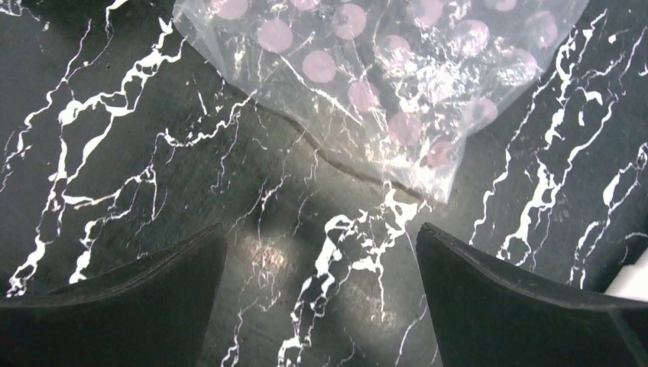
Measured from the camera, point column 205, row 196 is 252 mm away.
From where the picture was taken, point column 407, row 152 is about 259 mm away.
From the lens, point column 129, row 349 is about 76 mm away.
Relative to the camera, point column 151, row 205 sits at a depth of 250 mm.
